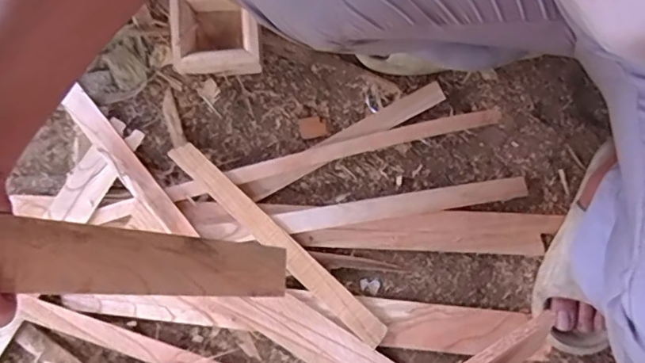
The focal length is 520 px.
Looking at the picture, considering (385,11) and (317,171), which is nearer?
(385,11)

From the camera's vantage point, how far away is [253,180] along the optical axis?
713 mm

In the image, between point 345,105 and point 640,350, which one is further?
point 345,105

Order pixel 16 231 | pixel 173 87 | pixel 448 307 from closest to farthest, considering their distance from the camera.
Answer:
pixel 16 231 < pixel 448 307 < pixel 173 87

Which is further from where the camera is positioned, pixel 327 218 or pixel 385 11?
pixel 327 218

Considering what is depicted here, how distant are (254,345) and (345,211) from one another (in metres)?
0.210

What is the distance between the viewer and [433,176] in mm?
728

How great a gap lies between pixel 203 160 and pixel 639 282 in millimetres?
533

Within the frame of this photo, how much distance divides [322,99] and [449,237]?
10.32 inches

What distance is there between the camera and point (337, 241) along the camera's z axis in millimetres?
698

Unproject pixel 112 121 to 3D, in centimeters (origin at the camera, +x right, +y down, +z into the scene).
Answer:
(-28.8, -8.2, 71.8)

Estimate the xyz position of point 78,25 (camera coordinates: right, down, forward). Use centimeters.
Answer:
(-17.9, -11.4, 38.5)

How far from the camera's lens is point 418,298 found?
68.5cm

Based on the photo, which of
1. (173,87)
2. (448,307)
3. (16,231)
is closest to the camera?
(16,231)

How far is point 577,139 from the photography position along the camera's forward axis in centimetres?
72.3

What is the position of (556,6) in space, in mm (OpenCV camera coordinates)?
(200, -150, 448)

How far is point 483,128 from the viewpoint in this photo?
0.739 meters

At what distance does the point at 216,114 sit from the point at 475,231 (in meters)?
0.395

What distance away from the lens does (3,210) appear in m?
0.381

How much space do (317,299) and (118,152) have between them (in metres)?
0.329

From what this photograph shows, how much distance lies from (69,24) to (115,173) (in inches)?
13.78

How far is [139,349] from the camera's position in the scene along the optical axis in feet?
2.185

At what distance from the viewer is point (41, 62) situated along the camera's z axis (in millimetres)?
380
